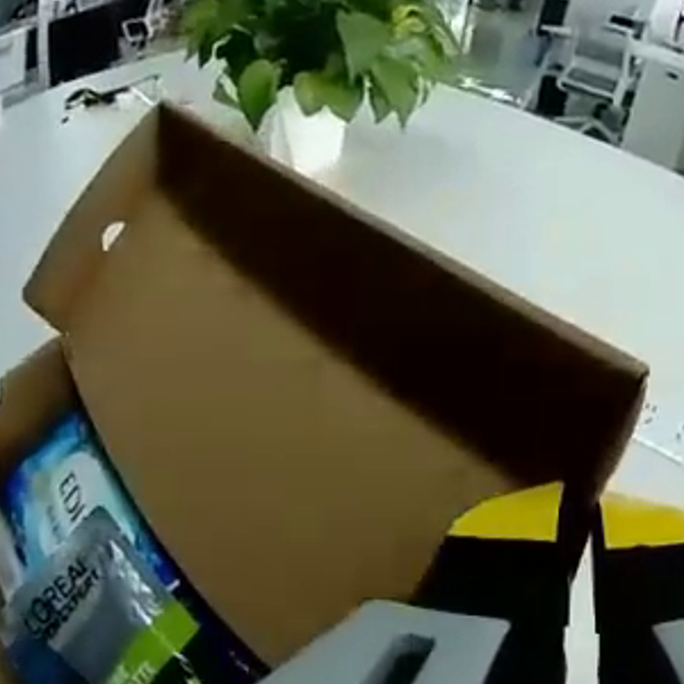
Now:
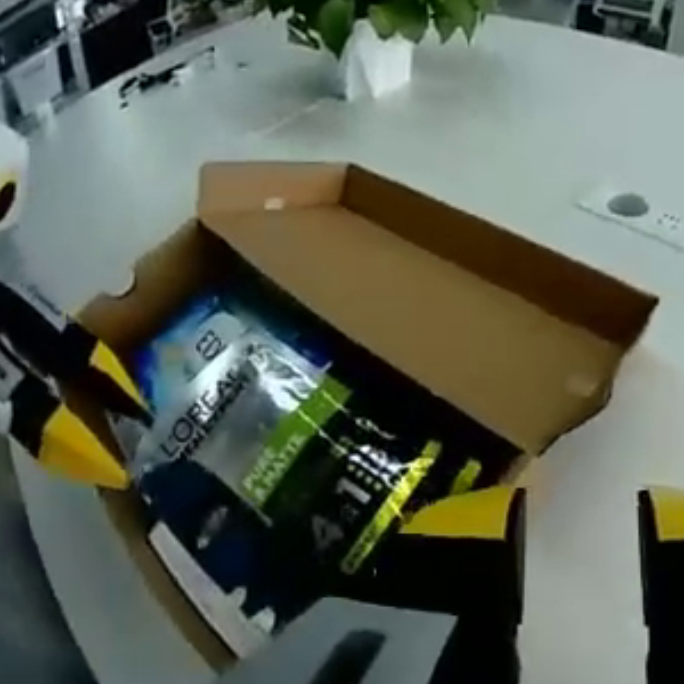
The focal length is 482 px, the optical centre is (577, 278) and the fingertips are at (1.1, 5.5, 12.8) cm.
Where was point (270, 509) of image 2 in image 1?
out of view
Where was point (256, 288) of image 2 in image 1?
[99, 444]
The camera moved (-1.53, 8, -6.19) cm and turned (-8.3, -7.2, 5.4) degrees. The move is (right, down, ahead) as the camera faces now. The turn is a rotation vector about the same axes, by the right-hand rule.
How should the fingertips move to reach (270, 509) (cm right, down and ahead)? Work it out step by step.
In image 1: out of view, so can't triangulate
Estimated depth ≈ 15.7 cm
Right of the camera ≈ -13.1 cm
Down from the camera ≈ 9.9 cm
From the fingertips = (right, down, depth) − fingertips = (-13.1, 9.9, 15.7) − (1.1, 5.5, 12.8) = (-14.2, 4.4, 2.9) cm
If I closed now, would that point be between the fingertips? no
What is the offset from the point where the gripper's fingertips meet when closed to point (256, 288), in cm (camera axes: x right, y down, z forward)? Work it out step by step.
In image 1: (99, 444)
Lens distortion: too large to triangulate
Estimated depth ≈ 26.4 cm
Right of the camera ≈ -21.0 cm
Down from the camera ≈ 0.6 cm
From the fingertips = (right, down, depth) − fingertips = (-21.0, 0.6, 26.4) − (1.1, 5.5, 12.8) = (-22.1, -4.9, 13.6) cm
If I closed now, would that point be between the fingertips? no
